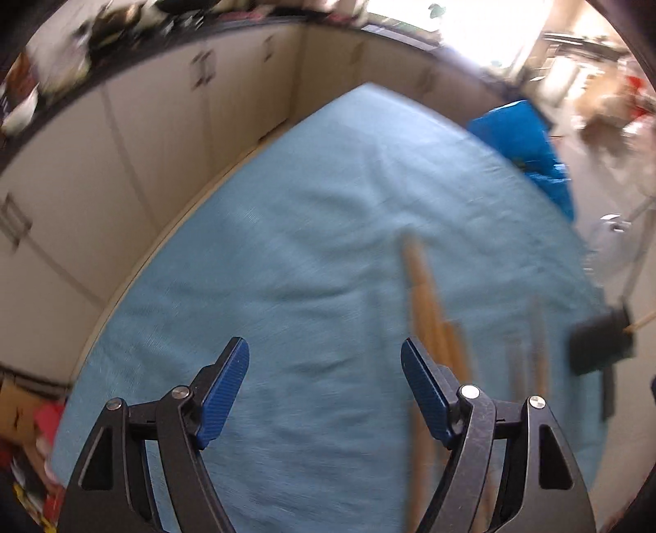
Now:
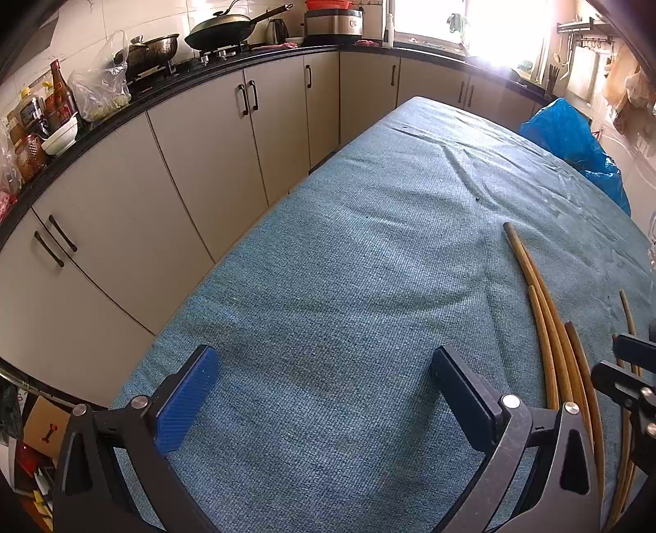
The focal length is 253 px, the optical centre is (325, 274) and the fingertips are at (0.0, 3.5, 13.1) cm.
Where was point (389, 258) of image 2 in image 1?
[284, 256]
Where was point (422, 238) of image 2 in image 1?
[318, 238]
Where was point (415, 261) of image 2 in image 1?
[306, 259]
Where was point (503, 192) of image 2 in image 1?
[419, 192]
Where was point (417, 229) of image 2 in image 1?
[316, 229]
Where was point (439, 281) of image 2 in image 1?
[323, 278]
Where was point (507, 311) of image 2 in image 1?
[385, 306]
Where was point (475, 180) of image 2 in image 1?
[393, 179]
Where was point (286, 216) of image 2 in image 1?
[205, 217]
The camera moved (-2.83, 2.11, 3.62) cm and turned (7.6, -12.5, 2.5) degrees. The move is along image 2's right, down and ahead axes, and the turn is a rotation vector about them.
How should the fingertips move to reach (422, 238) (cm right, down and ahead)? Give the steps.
In image 1: (318, 238)
Lens distortion: too large to triangulate
Estimated depth ≈ 15.6 cm
Right of the camera ≈ 6.3 cm
Down from the camera ≈ -2.4 cm
From the fingertips = (right, down, depth) - fingertips = (6.3, -2.4, 15.6) - (0.0, 3.5, 13.1) = (6.3, -5.9, 2.5) cm
Between the fingers? no
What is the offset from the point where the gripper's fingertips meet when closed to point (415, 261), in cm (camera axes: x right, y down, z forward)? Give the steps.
In image 1: (306, 259)
Lens distortion: too large to triangulate
Estimated depth ≈ 14.5 cm
Right of the camera ≈ 5.4 cm
Down from the camera ≈ -0.8 cm
From the fingertips = (right, down, depth) - fingertips = (5.4, -0.8, 14.5) - (0.0, 3.5, 13.1) = (5.4, -4.3, 1.4) cm
Between the fingers? no
